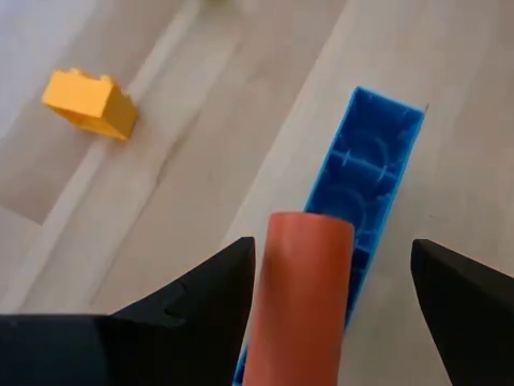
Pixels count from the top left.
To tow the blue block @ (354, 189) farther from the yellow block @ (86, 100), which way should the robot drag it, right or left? right
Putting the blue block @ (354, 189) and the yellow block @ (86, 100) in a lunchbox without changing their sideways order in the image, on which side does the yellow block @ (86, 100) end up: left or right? left
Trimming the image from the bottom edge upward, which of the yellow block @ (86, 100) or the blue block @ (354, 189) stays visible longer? the yellow block
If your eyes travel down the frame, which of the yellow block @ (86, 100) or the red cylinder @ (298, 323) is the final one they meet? the red cylinder
